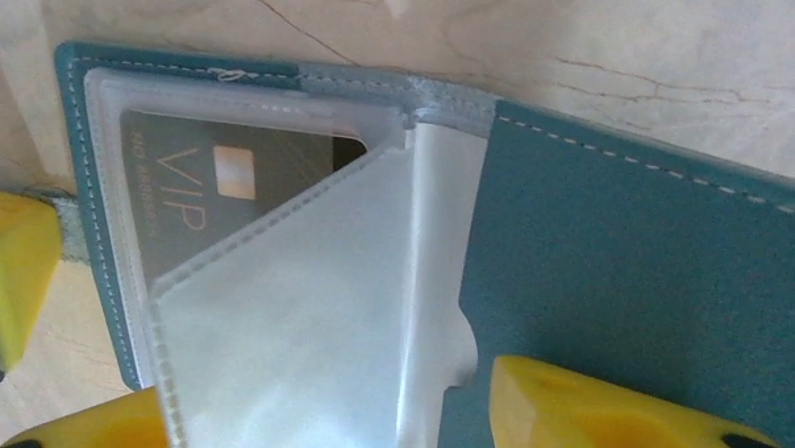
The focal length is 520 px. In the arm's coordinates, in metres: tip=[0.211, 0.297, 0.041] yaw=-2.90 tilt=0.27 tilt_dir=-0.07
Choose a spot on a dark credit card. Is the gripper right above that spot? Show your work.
Dark credit card: pixel (234, 179)
Where the gripper would land: (393, 335)
Offset right in the image ≈ -0.036 m
Offset up in the image ≈ 0.028 m
Image right, in the arm's axes = (cos(yaw), sin(yaw)) = (cos(-2.90), sin(-2.90)) = (-0.971, -0.239)
Image up, in the arm's axes = (-sin(yaw), cos(yaw)) = (0.239, -0.971)
Move = offset right * image right + offset up * image up = -0.036 * (-0.971, -0.239) + 0.028 * (0.239, -0.971) = (0.042, -0.019) m
Goal = tip + move = (0.211, 0.297) + (0.042, -0.019) = (0.253, 0.278) m
Length of the move = sqrt(0.042^2 + (-0.019)^2) = 0.046 m
Lined up (within 0.02 m)? 0.046 >= 0.02, so no
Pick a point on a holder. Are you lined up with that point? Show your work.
Holder: pixel (637, 253)
Where the gripper would land: (393, 335)
Offset right in the image ≈ 0.040 m
Offset up in the image ≈ 0.027 m
Image right, in the arm's axes = (cos(yaw), sin(yaw)) = (cos(-2.90), sin(-2.90)) = (-0.971, -0.239)
Image up, in the arm's axes = (-sin(yaw), cos(yaw)) = (0.239, -0.971)
Move = offset right * image right + offset up * image up = 0.040 * (-0.971, -0.239) + 0.027 * (0.239, -0.971) = (-0.032, -0.036) m
Goal = tip + move = (0.211, 0.297) + (-0.032, -0.036) = (0.179, 0.261) m
Length of the move = sqrt((-0.032)^2 + (-0.036)^2) = 0.048 m
Lined up (within 0.02 m)? 0.048 >= 0.02, so no
